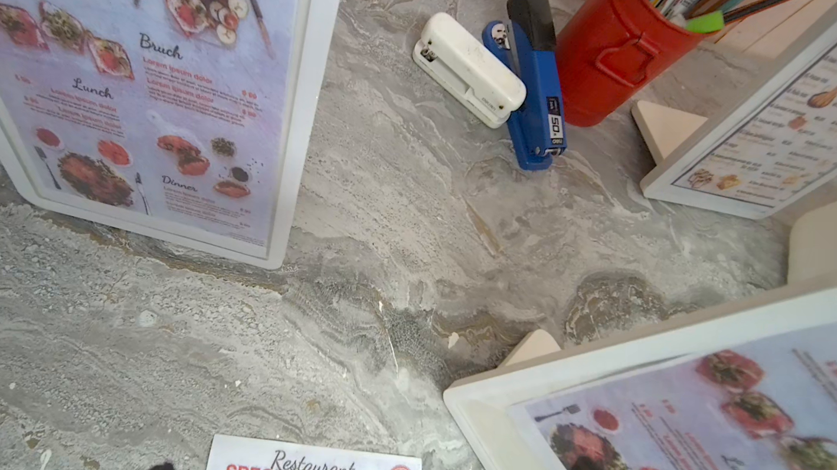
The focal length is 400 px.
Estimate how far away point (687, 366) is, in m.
0.16
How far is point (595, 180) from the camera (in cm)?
38.1
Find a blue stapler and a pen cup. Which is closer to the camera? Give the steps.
Blue stapler: at (520, 43), depth ≈ 35.3 cm
Pen cup: at (618, 43), depth ≈ 31.4 cm
Comparison: 31.4 < 35.3
Closer to the camera: pen cup
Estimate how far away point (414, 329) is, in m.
0.30
